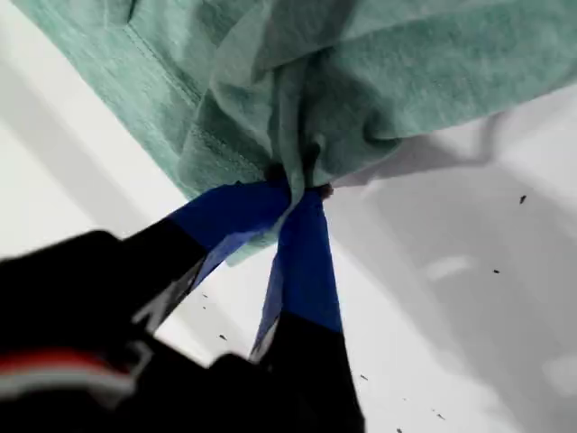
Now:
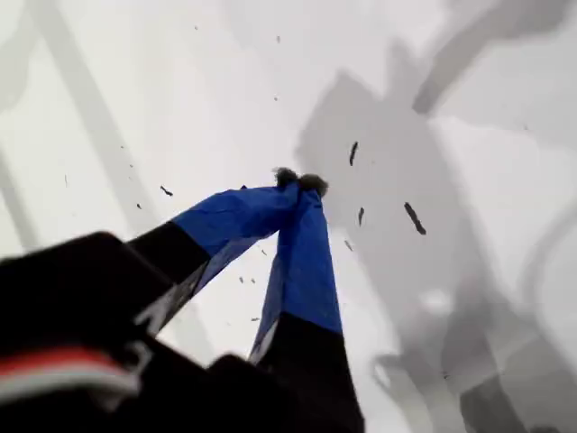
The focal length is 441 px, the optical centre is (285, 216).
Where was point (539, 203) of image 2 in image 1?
out of view
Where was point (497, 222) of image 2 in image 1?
out of view
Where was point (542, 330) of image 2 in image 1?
out of view
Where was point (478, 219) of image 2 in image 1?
out of view
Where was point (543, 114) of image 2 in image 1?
out of view
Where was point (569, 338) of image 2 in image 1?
out of view
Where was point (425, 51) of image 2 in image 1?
out of view
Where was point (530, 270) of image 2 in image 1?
out of view
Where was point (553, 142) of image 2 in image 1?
out of view
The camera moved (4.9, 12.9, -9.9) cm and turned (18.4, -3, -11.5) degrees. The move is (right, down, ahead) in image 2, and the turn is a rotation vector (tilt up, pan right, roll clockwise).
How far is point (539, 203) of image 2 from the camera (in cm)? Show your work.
Match in image 1: out of view, so can't triangulate
Estimated depth ≈ 15.6 cm
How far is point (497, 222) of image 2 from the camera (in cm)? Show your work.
Match in image 1: out of view, so can't triangulate
Estimated depth ≈ 16.5 cm
